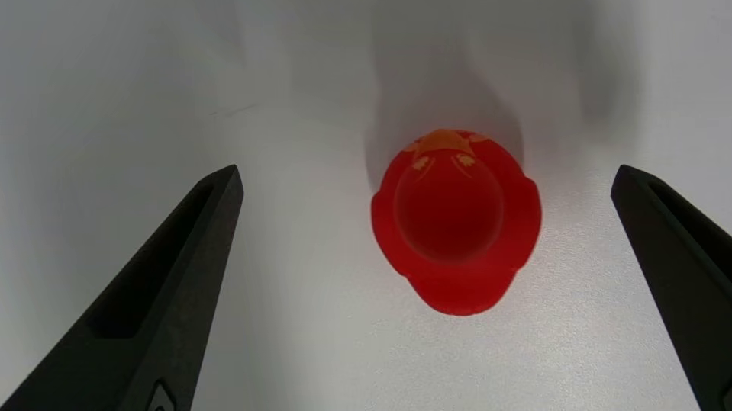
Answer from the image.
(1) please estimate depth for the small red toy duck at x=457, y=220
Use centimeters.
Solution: 11.4 centimetres
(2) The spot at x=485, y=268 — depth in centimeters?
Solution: 13.0 centimetres
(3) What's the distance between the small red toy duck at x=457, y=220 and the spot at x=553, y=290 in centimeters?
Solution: 5.7 centimetres
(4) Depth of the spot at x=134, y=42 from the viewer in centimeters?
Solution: 15.6 centimetres
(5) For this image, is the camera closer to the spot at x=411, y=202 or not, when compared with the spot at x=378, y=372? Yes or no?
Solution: yes
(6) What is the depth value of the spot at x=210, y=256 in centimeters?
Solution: 9.9 centimetres
